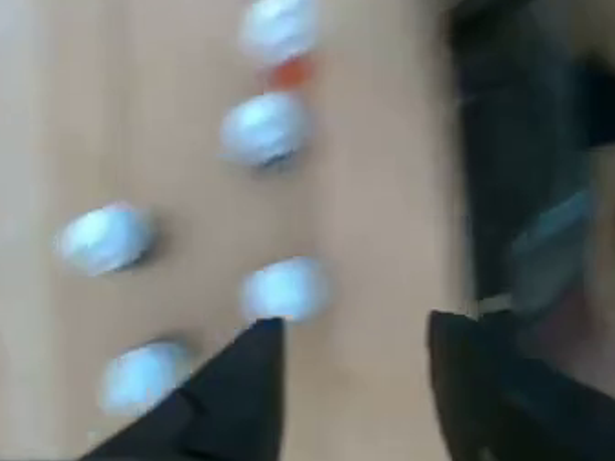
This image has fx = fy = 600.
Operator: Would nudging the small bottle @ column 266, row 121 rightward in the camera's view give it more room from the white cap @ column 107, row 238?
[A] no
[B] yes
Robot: [B] yes
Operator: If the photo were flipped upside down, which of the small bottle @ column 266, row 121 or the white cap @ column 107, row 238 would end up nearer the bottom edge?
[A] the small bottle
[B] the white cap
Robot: [A] the small bottle
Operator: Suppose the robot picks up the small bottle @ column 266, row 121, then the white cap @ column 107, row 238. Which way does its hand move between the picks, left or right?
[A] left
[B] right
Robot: [A] left
